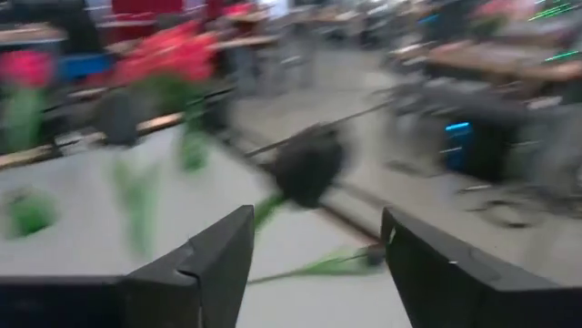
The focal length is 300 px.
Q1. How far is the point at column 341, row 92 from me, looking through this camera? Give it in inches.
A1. 159.7 inches.

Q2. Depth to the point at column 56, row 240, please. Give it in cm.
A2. Estimated at 52.7 centimeters.

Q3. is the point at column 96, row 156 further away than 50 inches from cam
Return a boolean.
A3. False

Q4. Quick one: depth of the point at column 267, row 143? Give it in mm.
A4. The point at column 267, row 143 sits about 2724 millimeters away.

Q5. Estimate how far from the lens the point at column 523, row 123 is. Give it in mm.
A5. Approximately 1883 millimeters.

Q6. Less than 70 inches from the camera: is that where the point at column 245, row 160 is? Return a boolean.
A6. True

